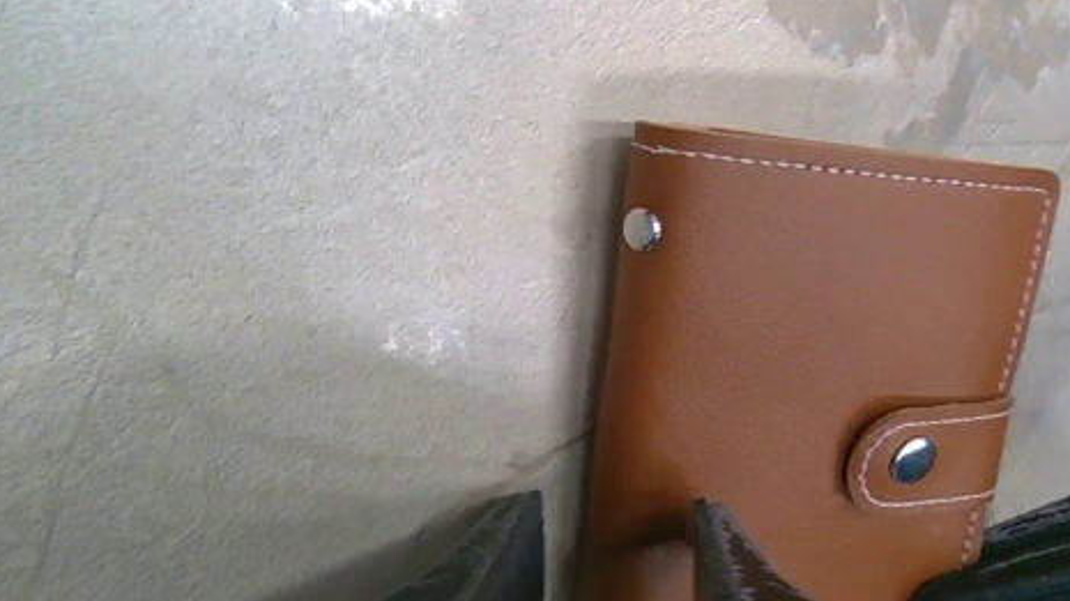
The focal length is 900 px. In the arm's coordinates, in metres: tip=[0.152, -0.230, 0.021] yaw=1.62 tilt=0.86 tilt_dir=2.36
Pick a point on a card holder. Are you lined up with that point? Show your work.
Card holder: at (824, 298)
Going straight down, the gripper lands at: (614, 517)
Gap right in the picture ≈ 0.032 m
Gap up in the picture ≈ 0.035 m
Picture right, in the arm's axes = (cos(yaw), sin(yaw)) = (cos(1.62), sin(1.62)) = (-0.049, 0.999)
Picture up, in the arm's axes = (-sin(yaw), cos(yaw)) = (-0.999, -0.049)
Move = gap right * picture right + gap up * picture up = 0.032 * (-0.049, 0.999) + 0.035 * (-0.999, -0.049) = (-0.037, 0.030) m
Target = tip + move = (0.152, -0.230) + (-0.037, 0.030) = (0.115, -0.200) m
Length of the move = sqrt((-0.037)^2 + 0.030^2) = 0.048 m
Lined up (within 0.02 m)? 0.048 >= 0.02, so no
